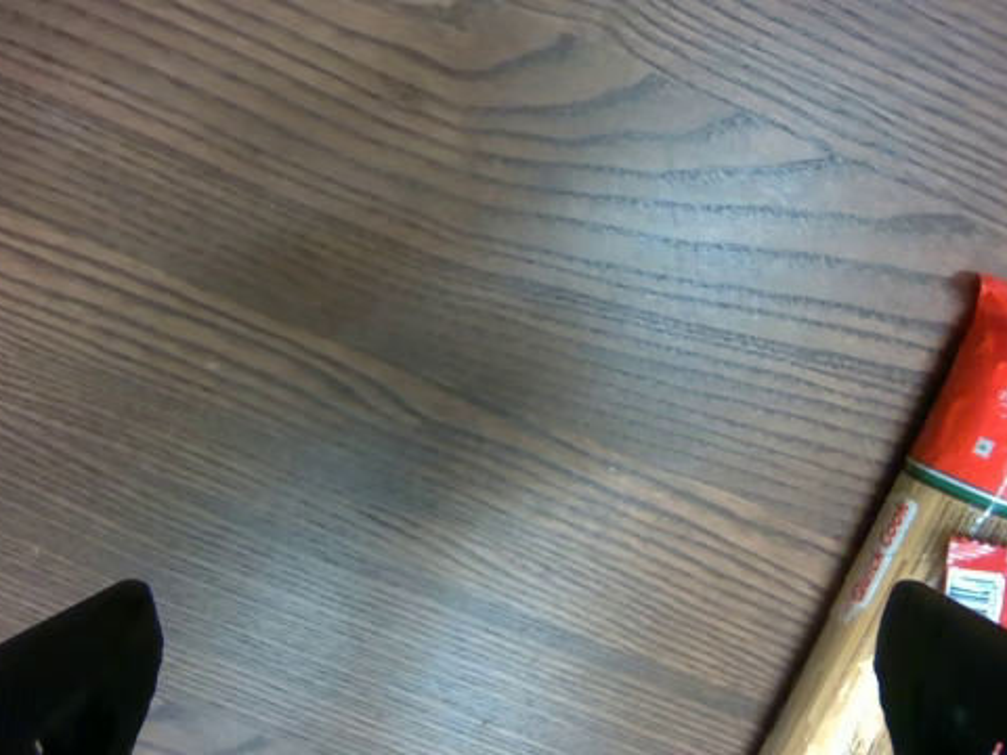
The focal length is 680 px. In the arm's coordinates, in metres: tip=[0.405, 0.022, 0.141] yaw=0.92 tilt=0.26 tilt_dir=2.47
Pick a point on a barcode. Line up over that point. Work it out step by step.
Barcode: pixel (974, 586)
Spot straight below the gripper: (502, 394)
Error right in the image ≈ 0.150 m
Error up in the image ≈ -0.052 m
Image right, in the arm's axes = (cos(yaw), sin(yaw)) = (cos(0.92), sin(0.92)) = (0.606, 0.796)
Image up, in the arm's axes = (-sin(yaw), cos(yaw)) = (-0.796, 0.606)
Move = error right × image right + error up × image up = 0.150 × (0.606, 0.796) + (-0.052) × (-0.796, 0.606) = (0.132, 0.088) m
Goal = tip + move = (0.405, 0.022) + (0.132, 0.088) = (0.537, 0.110) m
Distance to move = √(0.132² + 0.088²) = 0.159 m
Already lined up (within 0.02 m)? 0.159 ≥ 0.02, so no
